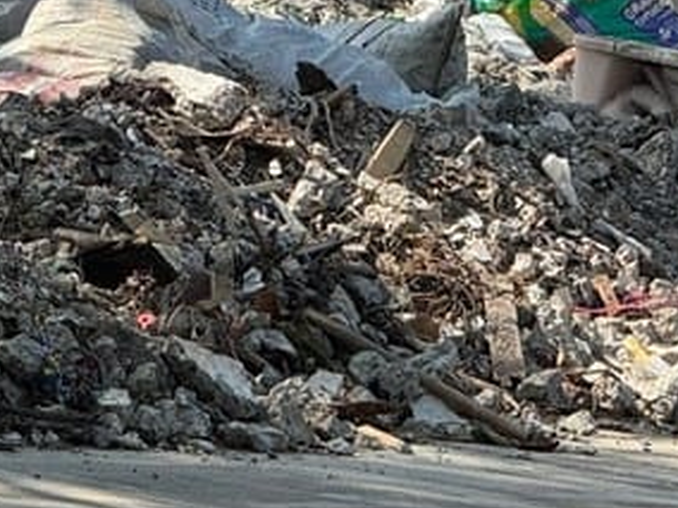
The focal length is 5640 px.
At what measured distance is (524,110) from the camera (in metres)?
22.4

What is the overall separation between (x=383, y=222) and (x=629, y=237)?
180cm

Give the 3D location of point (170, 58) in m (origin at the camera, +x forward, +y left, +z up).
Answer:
(20.45, 0.61, 0.71)

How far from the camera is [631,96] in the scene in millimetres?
24164

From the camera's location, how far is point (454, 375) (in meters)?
16.0

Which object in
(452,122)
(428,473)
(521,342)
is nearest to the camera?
(428,473)

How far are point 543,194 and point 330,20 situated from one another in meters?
6.05

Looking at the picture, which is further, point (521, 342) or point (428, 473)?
point (521, 342)

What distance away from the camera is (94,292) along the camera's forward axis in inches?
615

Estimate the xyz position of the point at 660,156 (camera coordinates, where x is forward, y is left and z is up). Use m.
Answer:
(22.03, -1.25, 0.38)

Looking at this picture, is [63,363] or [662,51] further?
[662,51]

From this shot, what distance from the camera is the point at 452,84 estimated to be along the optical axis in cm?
2293

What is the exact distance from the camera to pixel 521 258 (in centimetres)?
1861

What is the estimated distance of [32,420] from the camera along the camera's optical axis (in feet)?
44.5

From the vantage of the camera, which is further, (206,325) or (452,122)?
(452,122)

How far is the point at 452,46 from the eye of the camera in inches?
904

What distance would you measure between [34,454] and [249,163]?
566 cm

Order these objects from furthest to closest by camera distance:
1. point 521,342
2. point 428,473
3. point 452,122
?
point 452,122 → point 521,342 → point 428,473

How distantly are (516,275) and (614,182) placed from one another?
2889 mm

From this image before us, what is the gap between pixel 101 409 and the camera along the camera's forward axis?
14.0 metres

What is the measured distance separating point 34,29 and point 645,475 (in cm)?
662

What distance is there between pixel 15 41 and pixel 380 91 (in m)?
1.56

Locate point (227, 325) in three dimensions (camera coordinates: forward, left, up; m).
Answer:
(15.64, 0.31, -0.20)
